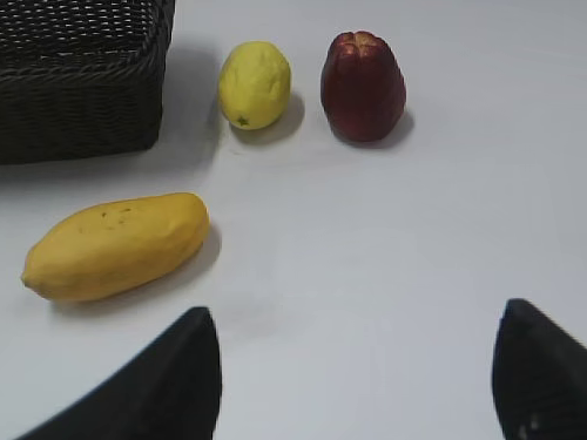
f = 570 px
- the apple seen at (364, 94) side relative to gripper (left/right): Right.
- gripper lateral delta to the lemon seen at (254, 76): 78 mm to the left.
